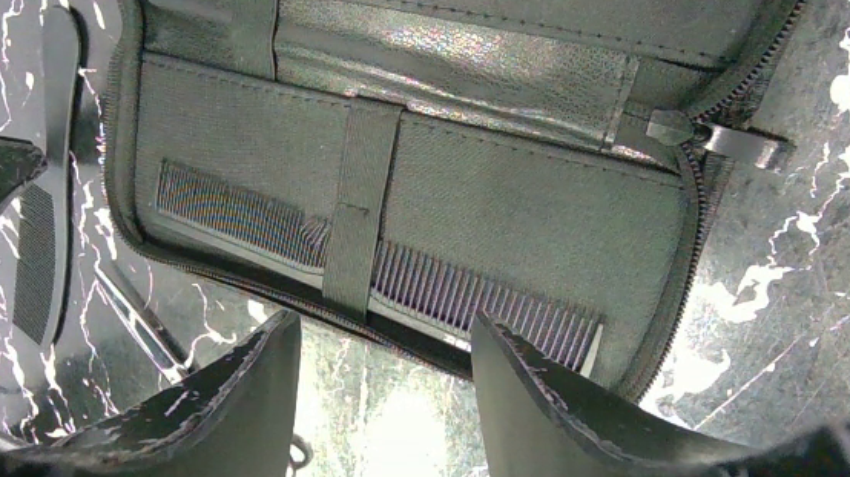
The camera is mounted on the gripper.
What's the depth to the black comb at (46,201), in cm? Round it.
31 cm.
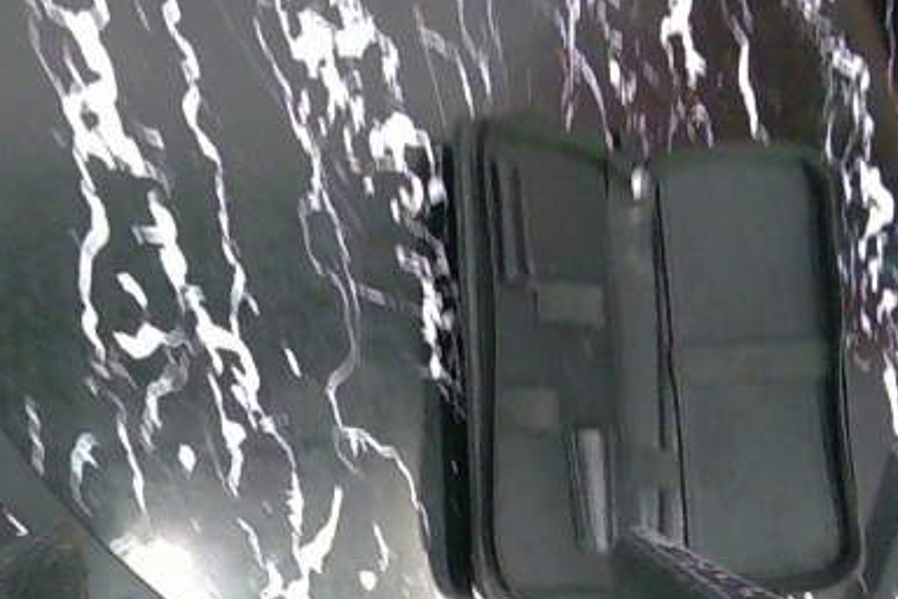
What's the depth to the black case at (651,307), in cm? Round it.
44 cm.
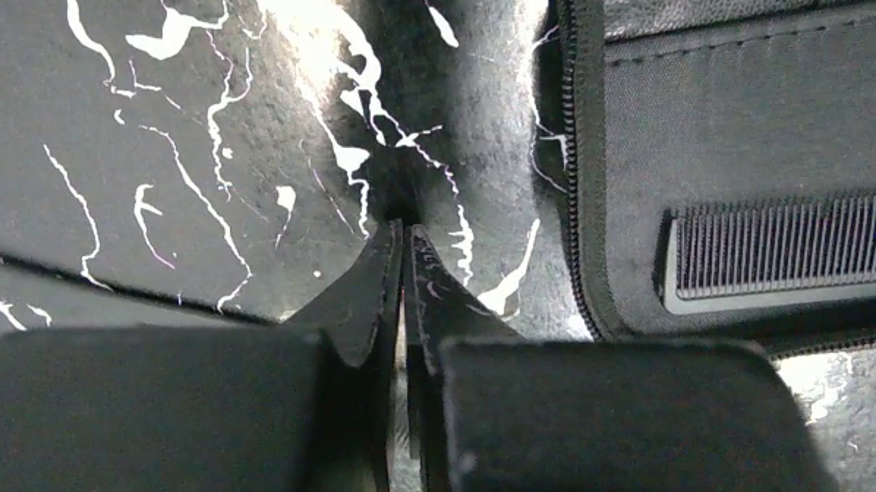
What's the depth to the black comb at (793,252), in cm? Round it.
13 cm.
